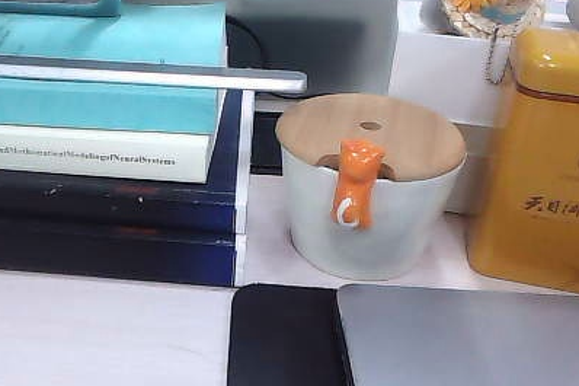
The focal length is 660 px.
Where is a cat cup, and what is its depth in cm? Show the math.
Position in the image: (365, 187)
Opposite edges: (284, 186), (451, 186)
Size in pixels = 451 - 284 = 167 px
Real size ≈ 8.8 cm
Distance = focal length × real size / size in pixels = 660 × 8.8 / 167 = 34.8 cm
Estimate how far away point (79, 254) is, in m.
0.369
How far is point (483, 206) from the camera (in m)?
0.381
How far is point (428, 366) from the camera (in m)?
0.290
